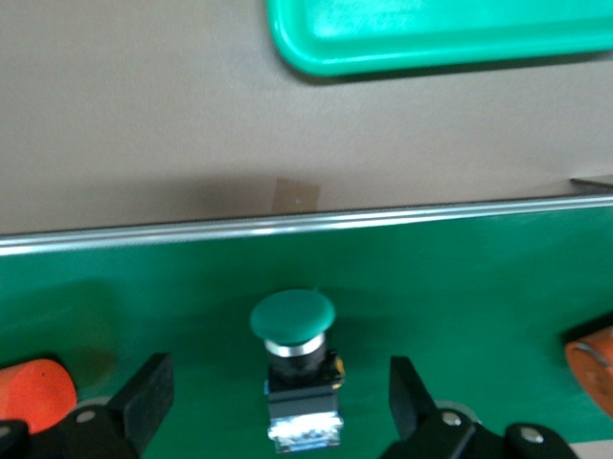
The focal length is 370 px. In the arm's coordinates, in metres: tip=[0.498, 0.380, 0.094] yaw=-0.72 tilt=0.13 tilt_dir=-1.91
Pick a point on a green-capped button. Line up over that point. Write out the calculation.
Green-capped button: pixel (292, 316)
Where the gripper would land: (284, 358)
Offset right in the image: about 0.004 m
Offset up in the image: about 0.015 m
Image right, in the arm's axes = (cos(yaw), sin(yaw)) = (cos(-0.72), sin(-0.72)) = (0.752, -0.659)
Image up, in the arm's axes = (-sin(yaw), cos(yaw)) = (0.659, 0.752)
Move = offset right * image right + offset up * image up = 0.004 * (0.752, -0.659) + 0.015 * (0.659, 0.752) = (0.013, 0.009) m
Goal = tip + move = (0.498, 0.380) + (0.013, 0.009) = (0.511, 0.389) m
Length of the move = sqrt(0.013^2 + 0.009^2) = 0.016 m
Lined up before moving (within 0.02 m)? 0.016 < 0.02, so yes
